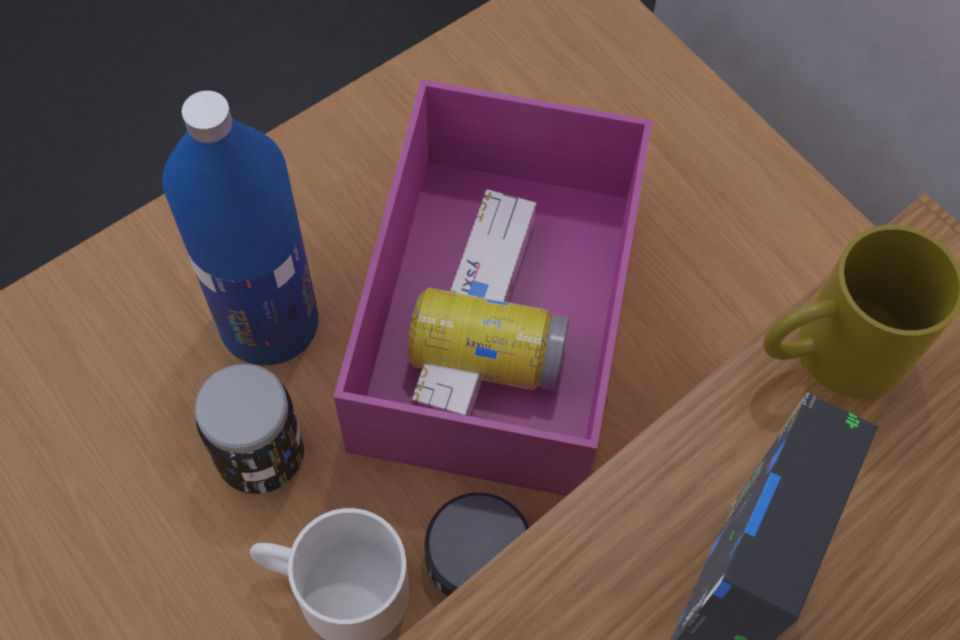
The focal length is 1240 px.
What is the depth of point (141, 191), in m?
1.965
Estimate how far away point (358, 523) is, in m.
0.951
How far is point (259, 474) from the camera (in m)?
0.970
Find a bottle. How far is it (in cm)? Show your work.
Pixel: (241, 233)
Edges: (186, 248), (295, 206)
Size in the image = sqrt((295 - 186)^2 + (248 - 206)^2) = 117 px
Actual size ≈ 8.5 cm
Depth = focal length * actual size / size in the image = 1240 * 8.5 / 117 = 90.1 cm
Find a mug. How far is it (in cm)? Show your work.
Pixel: (344, 574)
Edges: (307, 525), (394, 627)
Size in the image = sqrt((394 - 307)^2 + (627 - 525)^2) = 134 px
Actual size ≈ 10.4 cm
Depth = focal length * actual size / size in the image = 1240 * 10.4 / 134 = 96.2 cm
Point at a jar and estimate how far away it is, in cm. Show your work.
Pixel: (488, 339)
Edges: (411, 325), (563, 354)
Size in the image = sqrt((563 - 411)^2 + (354 - 325)^2) = 155 px
Actual size ≈ 12.6 cm
Depth = focal length * actual size / size in the image = 1240 * 12.6 / 155 = 100.8 cm
